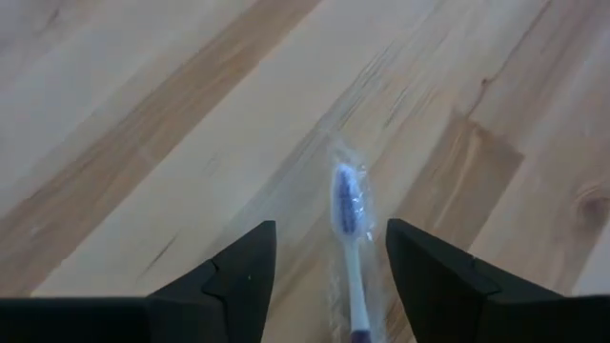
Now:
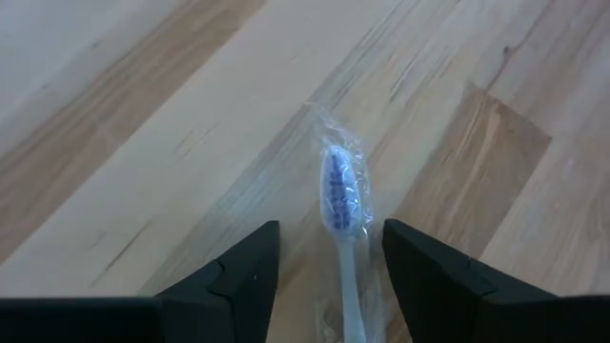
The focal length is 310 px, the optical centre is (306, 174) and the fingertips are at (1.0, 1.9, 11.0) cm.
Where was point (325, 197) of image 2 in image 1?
[335, 207]
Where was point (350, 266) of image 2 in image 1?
[356, 266]
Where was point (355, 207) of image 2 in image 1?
[361, 215]
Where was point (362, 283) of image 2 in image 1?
[367, 280]
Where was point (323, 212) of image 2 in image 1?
[333, 220]
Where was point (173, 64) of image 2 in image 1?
[200, 95]
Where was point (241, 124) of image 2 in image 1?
[259, 146]
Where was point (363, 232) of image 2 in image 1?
[367, 236]
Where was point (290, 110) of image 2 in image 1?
[300, 133]
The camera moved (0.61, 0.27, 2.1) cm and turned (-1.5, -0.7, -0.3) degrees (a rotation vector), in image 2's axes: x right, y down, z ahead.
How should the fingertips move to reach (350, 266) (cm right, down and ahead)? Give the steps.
Match in image 1: (356, 266)
Lens distortion: small
Corrected for the turn = (356, 266) rotated by (1.5, 0.7, 0.3) degrees = (359, 258)
Parallax in x = 359 - 350 = 9 px, too small to triangulate
Estimated depth ≈ 10.8 cm
Right of the camera = (x - centre x) × depth / focal length = (350 - 306) × 10.8 / 310 = 1.5 cm
Down from the camera = (y - centre y) × depth / focal length = (266 - 174) × 10.8 / 310 = 3.2 cm
Offset = (right, down, depth) - fingertips = (1.5, 3.2, 10.8) - (1.0, 1.9, 11.0) = (0.5, 1.3, -0.2) cm
Between the fingers? maybe
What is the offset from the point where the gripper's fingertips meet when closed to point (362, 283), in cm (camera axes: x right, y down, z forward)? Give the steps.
Match in image 1: (367, 280)
Lens distortion: small
Corrected for the turn = (367, 280) rotated by (1.5, 0.7, 0.3) degrees = (370, 272)
Parallax in y = 272 - 283 = -11 px
Pixels from centre = 272 - 174 = 98 px
Depth = (focal length × move down - pixels from centre × move ahead) / parallax = (310 × 0.27 - 98 × 2.1) / (-11) = (83.7 - 205.8) / (-11) = -122.1 / (-11) = 11.1 cm
Right of the camera = (x - centre x) × depth / focal length = (362 - 306) × 11.1 / 310 = 2.0 cm
Down from the camera = (y - centre y) × depth / focal length = (283 - 174) × 11.1 / 310 = 3.9 cm
Offset = (right, down, depth) - fingertips = (2.0, 3.9, 11.1) - (1.0, 1.9, 11.0) = (1.0, 2.0, 0.1) cm
Between the fingers? no
